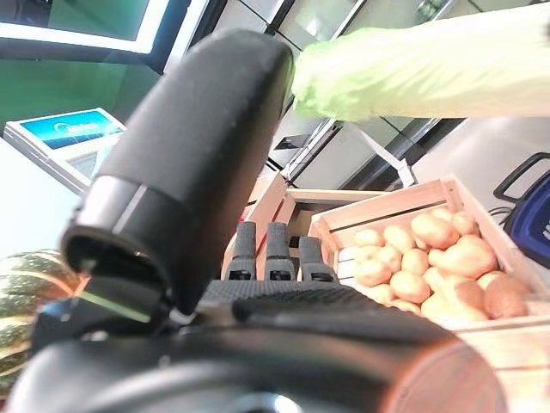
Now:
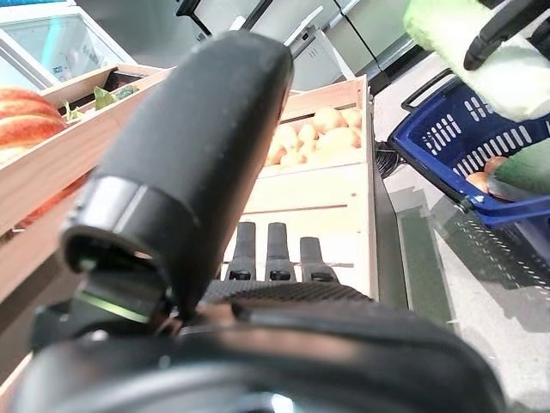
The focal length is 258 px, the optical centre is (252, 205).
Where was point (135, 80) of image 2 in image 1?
hidden
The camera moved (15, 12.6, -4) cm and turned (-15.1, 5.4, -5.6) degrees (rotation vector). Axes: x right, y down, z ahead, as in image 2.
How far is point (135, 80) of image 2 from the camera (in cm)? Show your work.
Same point in image 1: hidden, so can't triangulate
Depth by eye ≈ 89.3 cm
